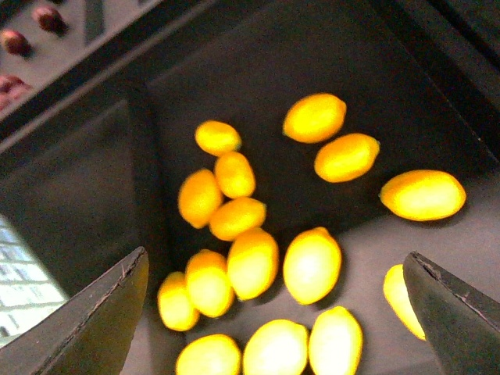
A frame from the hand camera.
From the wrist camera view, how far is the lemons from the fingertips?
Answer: 0.27 metres
